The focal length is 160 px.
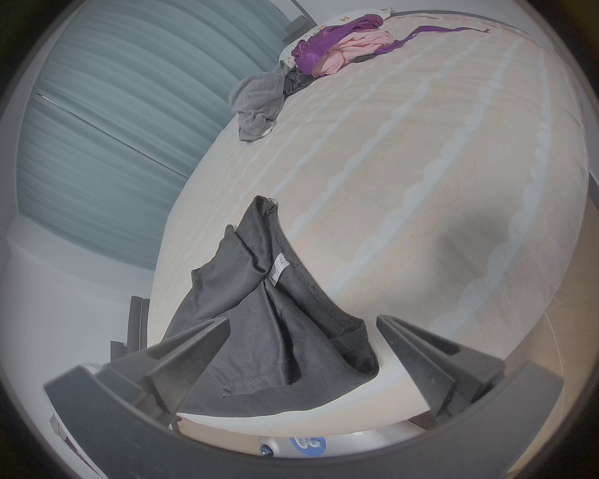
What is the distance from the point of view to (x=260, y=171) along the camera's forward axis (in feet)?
0.907

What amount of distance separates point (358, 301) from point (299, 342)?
57 millimetres

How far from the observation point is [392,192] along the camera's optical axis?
0.397 feet

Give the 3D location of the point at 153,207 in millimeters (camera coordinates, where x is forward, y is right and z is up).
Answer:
(1373, -1583, 347)

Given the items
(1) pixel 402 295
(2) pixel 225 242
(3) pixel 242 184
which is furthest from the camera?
(3) pixel 242 184

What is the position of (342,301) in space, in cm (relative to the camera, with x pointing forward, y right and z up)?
(12.0, 3.4, -4.8)

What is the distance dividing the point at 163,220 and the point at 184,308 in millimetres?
1879

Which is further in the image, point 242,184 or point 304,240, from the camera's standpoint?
point 242,184

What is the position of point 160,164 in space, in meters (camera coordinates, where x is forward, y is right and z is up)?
(1.141, -1.306, 0.704)

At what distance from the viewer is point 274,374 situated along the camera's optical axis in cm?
11.1

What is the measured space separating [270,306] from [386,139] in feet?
0.668

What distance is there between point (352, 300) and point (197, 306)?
250mm

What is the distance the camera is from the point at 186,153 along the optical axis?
1.198m

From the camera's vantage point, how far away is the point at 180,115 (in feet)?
3.112

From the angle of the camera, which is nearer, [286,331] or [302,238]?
[286,331]

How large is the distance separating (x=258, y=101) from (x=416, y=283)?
47.3 centimetres

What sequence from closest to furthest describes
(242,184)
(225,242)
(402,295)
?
(402,295) → (225,242) → (242,184)

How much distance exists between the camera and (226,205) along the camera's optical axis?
12.65 inches

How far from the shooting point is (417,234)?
0.100 m

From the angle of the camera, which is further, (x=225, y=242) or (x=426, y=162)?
(x=225, y=242)

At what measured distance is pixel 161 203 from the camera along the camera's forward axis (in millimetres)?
1390

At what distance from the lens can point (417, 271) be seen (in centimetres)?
9.3

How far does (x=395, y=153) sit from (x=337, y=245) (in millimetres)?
105
